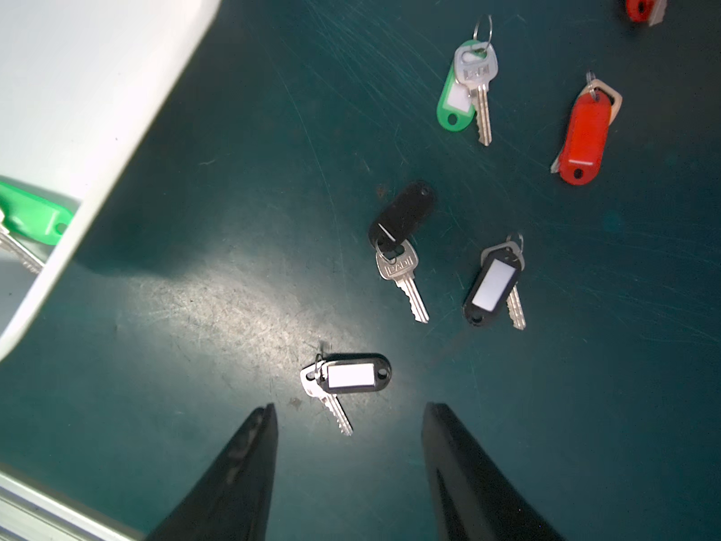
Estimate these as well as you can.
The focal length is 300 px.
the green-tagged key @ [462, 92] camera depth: 18.3 centimetres
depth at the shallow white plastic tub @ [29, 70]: 15.7 centimetres
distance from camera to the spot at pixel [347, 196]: 19.0 centimetres
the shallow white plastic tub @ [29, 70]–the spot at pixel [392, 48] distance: 20.9 centimetres
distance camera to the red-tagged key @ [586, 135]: 18.3 centimetres
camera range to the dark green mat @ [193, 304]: 19.6 centimetres
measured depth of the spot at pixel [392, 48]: 18.1 centimetres
